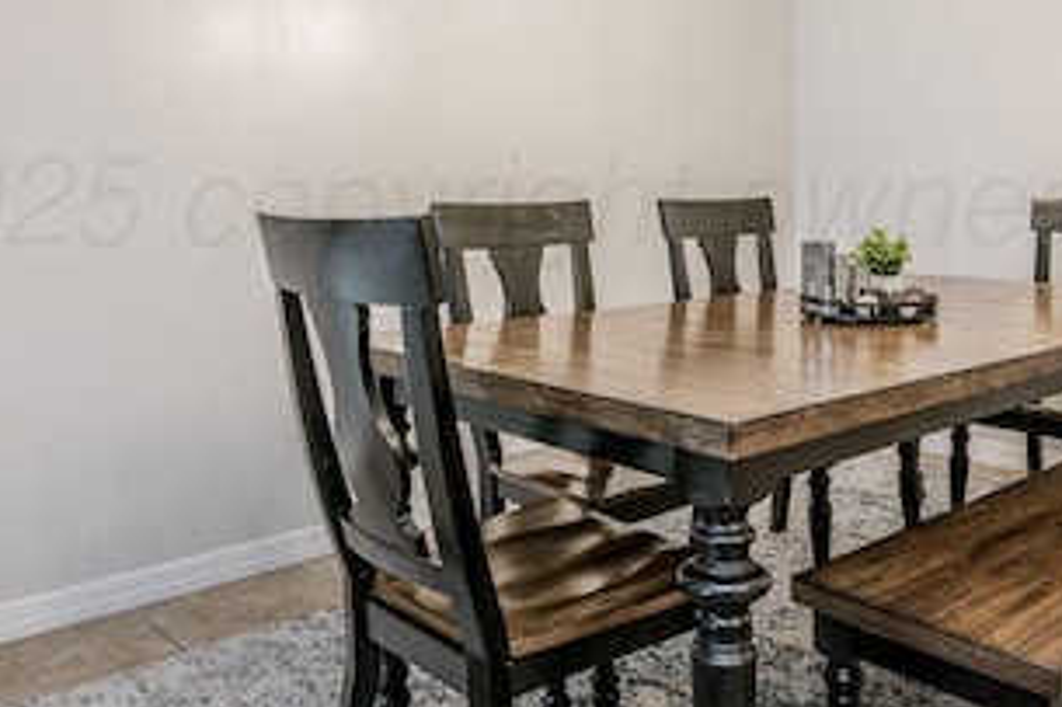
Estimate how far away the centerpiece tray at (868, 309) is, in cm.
222.1
